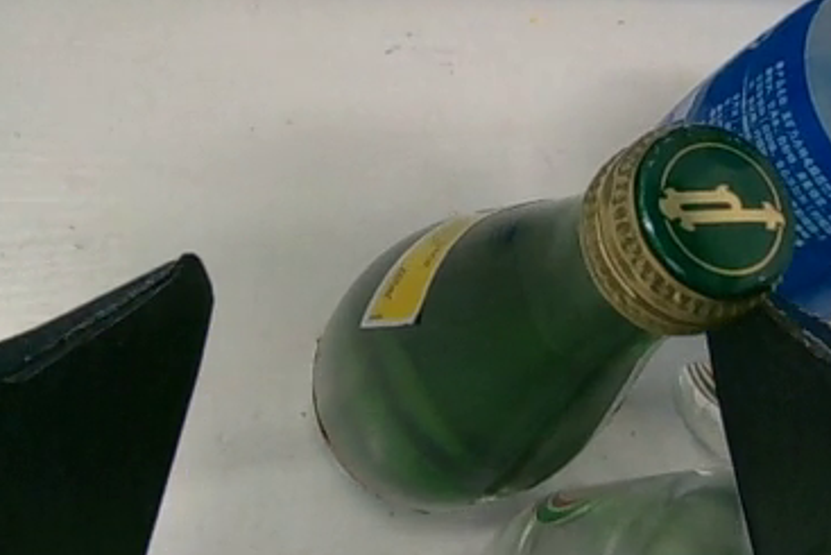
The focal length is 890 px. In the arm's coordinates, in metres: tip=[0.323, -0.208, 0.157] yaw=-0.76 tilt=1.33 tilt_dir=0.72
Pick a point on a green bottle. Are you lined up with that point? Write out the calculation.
Green bottle: at (485, 345)
Spot straight below the gripper: (425, 315)
Offset right in the image ≈ 0.008 m
Offset up in the image ≈ -0.007 m
Image right, in the arm's axes = (cos(yaw), sin(yaw)) = (cos(-0.76), sin(-0.76)) = (0.725, -0.689)
Image up, in the arm's axes = (-sin(yaw), cos(yaw)) = (0.689, 0.725)
Move = offset right × image right + offset up × image up = 0.008 × (0.725, -0.689) + (-0.007) × (0.689, 0.725) = (0.001, -0.011) m
Target = tip + move = (0.323, -0.208) + (0.001, -0.011) = (0.324, -0.219) m
Distance to move = √(0.001² + (-0.011)²) = 0.011 m
Lined up (within 0.02 m)? 0.011 < 0.02, so yes
